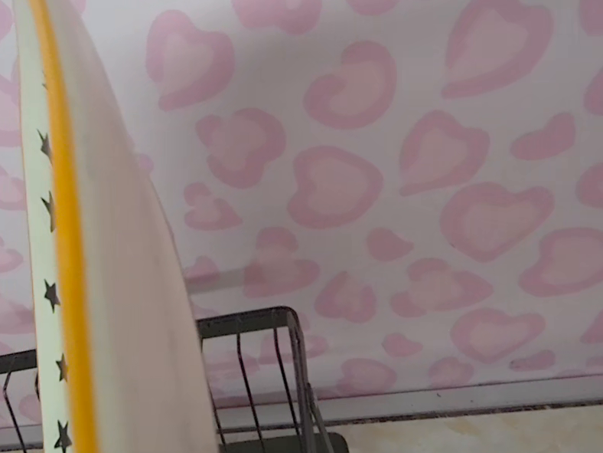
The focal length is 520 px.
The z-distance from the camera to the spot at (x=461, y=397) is 54.2 centimeters.
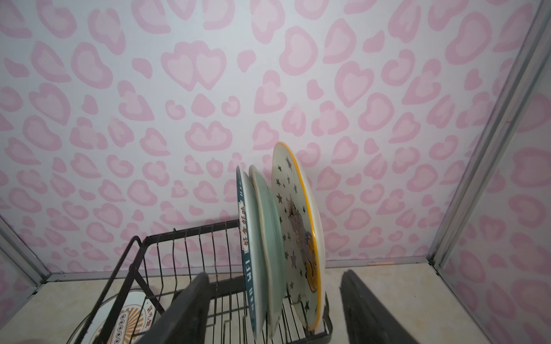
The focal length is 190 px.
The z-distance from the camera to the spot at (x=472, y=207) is 46.2 centimeters.
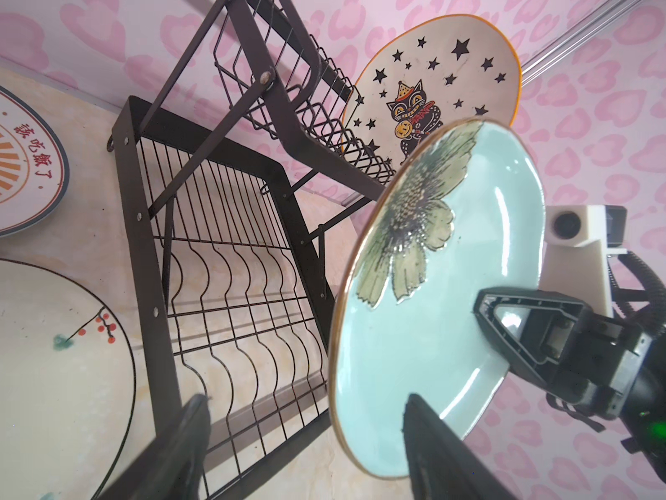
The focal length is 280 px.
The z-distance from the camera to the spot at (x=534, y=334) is 22.9 centimeters.
